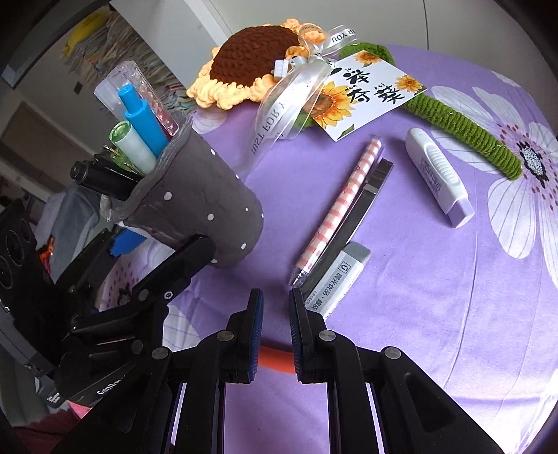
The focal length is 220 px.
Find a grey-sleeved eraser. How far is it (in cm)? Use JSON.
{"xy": [337, 279], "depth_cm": 12.1}
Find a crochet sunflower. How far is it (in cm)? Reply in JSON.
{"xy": [251, 59], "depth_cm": 18.1}
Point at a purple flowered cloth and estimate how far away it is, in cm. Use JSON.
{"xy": [401, 332], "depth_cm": 10.3}
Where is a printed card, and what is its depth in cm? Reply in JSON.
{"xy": [366, 94], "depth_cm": 14.1}
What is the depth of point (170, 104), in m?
0.801
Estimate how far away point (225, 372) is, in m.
0.063
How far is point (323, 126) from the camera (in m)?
0.152
